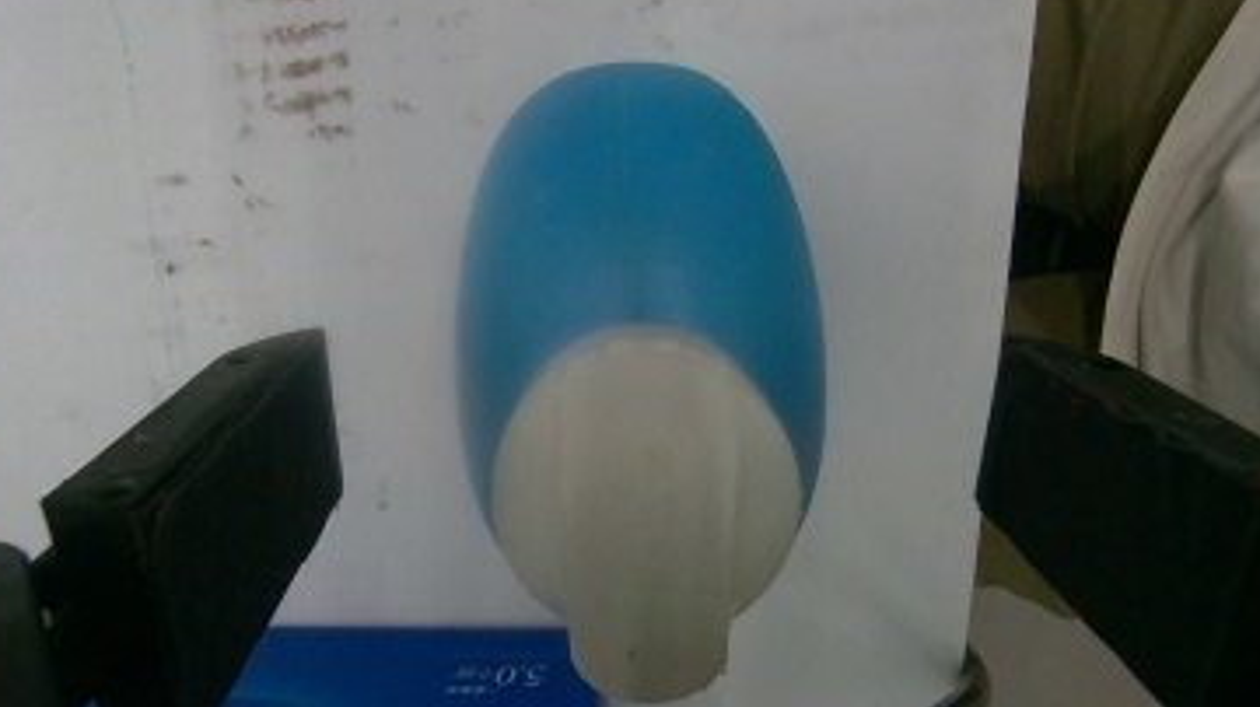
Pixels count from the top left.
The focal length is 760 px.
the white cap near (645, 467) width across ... 0.03 m
